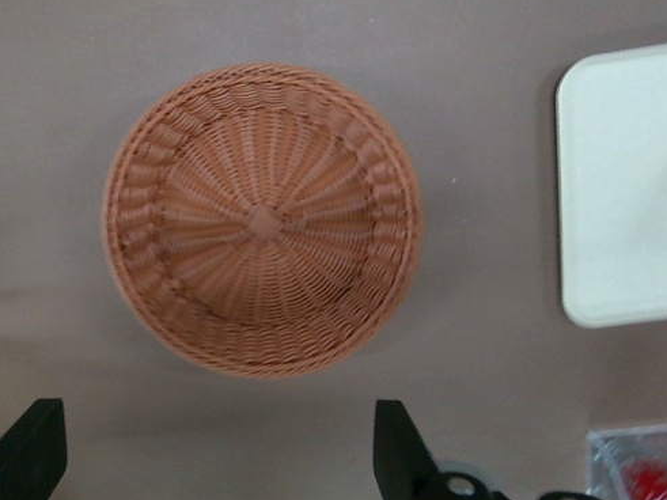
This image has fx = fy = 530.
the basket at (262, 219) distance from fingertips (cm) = 37
